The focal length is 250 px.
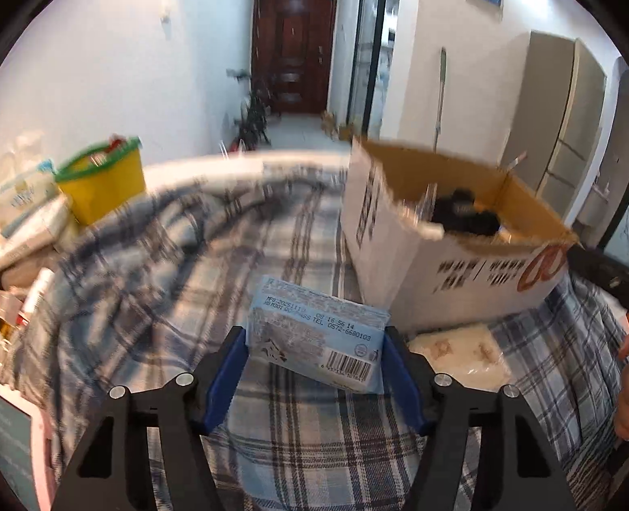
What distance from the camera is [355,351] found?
0.344ft

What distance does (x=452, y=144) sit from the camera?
53.98 inches

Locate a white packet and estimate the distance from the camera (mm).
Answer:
(460, 352), 131 mm

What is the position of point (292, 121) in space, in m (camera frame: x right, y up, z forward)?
(-0.333, 2.035, 3.375)

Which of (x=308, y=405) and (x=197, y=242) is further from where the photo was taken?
(x=197, y=242)

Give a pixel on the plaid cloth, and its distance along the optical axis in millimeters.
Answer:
(160, 275), 168 millimeters

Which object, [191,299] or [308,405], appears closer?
[308,405]

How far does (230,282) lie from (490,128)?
1946 millimetres

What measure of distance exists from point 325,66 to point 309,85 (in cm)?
41.0

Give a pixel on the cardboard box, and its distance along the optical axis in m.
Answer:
(456, 271), 0.126 m

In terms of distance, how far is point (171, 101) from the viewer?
2.976 ft

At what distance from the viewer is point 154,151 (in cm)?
85.2

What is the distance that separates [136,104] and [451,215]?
1.048 metres

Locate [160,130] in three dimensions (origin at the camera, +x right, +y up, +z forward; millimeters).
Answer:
(-692, 573, 861)

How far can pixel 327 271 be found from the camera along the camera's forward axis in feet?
0.703

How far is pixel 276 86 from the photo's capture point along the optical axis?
3.177 metres

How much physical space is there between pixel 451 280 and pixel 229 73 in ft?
6.557

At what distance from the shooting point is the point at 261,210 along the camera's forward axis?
10.06 inches

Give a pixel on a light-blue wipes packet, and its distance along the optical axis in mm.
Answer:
[318,336], 108 mm

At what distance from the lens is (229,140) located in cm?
218.4

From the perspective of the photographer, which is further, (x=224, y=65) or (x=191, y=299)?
(x=224, y=65)
